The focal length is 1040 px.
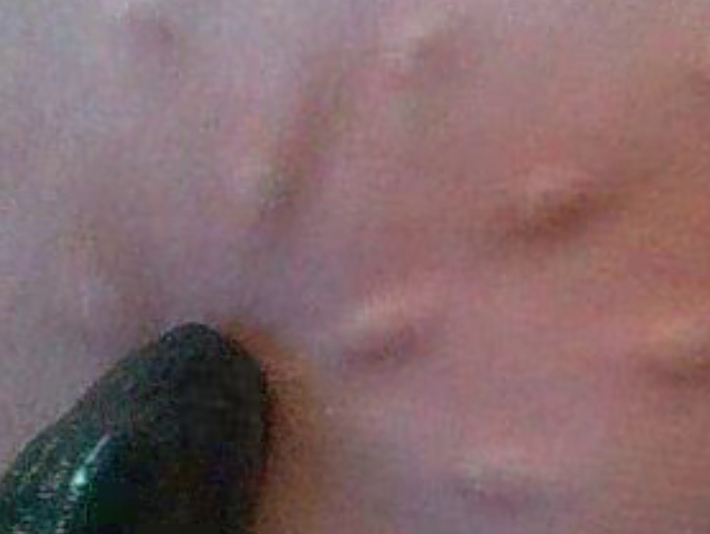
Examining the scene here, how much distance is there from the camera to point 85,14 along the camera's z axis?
0.344 feet

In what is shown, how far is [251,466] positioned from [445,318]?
2.3 cm

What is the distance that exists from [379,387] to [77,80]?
0.041 meters

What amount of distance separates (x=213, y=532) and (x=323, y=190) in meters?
0.034

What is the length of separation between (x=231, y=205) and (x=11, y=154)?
0.021 meters

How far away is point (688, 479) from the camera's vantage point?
8.9 cm

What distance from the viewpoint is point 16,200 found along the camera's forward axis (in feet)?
0.343

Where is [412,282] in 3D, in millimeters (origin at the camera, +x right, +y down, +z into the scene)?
(6, 1, 100)

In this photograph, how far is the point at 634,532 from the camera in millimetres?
89

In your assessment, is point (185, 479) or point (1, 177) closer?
point (185, 479)

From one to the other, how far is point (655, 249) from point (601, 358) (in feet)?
0.037

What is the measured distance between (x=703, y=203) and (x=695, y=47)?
15mm

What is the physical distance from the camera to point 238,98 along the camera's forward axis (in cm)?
10.1

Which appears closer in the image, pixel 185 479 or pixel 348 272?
pixel 185 479

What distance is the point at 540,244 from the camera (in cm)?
9.6

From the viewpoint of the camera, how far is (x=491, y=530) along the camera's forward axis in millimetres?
93

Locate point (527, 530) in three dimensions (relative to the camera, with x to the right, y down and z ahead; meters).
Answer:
(0.016, 0.024, 0.092)

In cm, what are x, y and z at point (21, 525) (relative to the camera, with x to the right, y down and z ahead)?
(-2.1, 1.7, 7.0)

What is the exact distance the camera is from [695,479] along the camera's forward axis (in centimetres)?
8.9

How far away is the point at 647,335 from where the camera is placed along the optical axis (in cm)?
9.1
